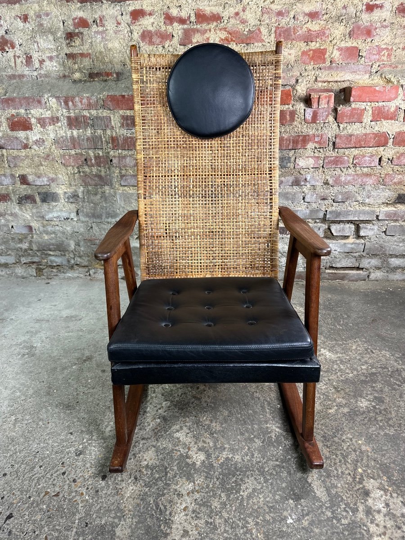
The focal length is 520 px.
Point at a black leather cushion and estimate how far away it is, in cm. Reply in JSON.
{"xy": [210, 323], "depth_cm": 132.0}
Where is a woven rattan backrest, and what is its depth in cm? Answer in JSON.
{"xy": [205, 181], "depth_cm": 163.3}
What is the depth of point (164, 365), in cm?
122.5
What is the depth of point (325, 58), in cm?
191.8
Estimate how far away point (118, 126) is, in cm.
203.2
